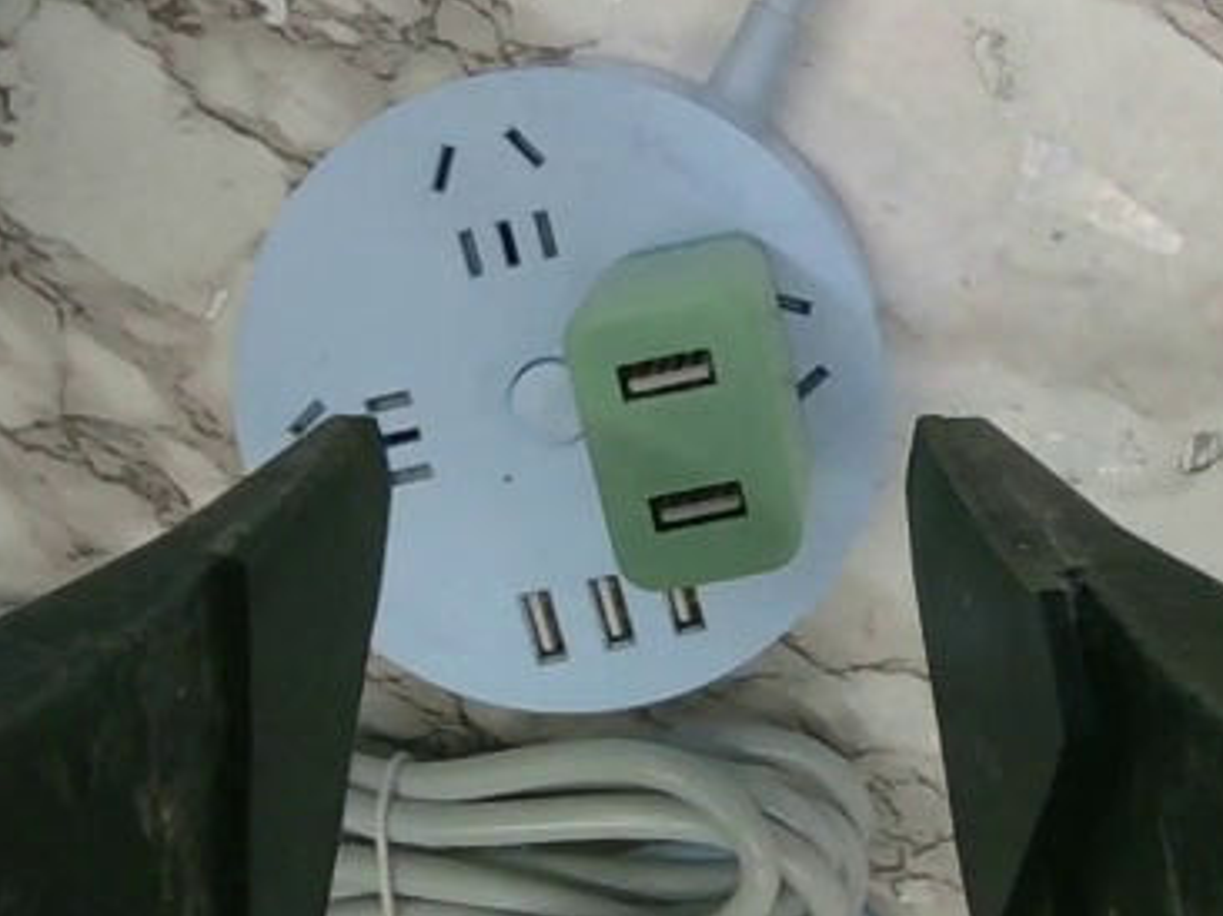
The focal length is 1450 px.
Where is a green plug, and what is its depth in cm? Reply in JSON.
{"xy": [683, 372], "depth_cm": 18.9}
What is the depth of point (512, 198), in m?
0.231
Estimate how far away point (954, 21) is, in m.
0.251
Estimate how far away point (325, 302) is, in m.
0.237
